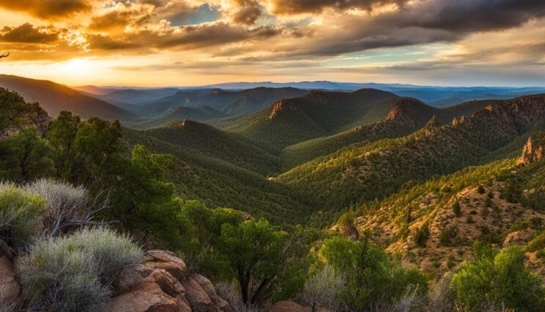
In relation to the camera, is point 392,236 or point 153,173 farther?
point 392,236

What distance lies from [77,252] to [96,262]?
713mm

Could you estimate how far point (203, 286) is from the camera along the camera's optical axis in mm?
13819

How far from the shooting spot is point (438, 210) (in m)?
68.8

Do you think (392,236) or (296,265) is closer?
(296,265)

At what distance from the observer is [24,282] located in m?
9.38

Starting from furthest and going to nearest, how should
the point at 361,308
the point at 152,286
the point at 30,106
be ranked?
1. the point at 30,106
2. the point at 361,308
3. the point at 152,286

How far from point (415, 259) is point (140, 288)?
170 feet

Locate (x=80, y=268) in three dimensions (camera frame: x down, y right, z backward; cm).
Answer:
(314, -536, -973)

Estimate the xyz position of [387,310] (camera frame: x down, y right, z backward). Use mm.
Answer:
(7282, 5526, -15190)

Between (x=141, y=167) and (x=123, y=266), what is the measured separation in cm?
1165

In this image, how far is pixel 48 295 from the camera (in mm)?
9281

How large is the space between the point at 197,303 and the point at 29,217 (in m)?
6.35

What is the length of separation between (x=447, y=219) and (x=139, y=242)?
203 feet

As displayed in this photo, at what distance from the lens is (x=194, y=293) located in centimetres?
1273

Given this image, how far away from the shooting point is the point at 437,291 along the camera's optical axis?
2499 cm

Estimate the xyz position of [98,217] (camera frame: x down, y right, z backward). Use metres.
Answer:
(3.39, -9.77, -19.23)

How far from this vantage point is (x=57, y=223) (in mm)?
12360

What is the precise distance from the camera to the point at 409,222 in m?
75.1

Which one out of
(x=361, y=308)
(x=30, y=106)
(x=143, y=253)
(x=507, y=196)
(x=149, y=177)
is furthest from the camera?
(x=507, y=196)

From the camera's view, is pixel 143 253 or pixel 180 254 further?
pixel 180 254

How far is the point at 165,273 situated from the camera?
1219cm

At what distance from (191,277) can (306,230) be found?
429 inches
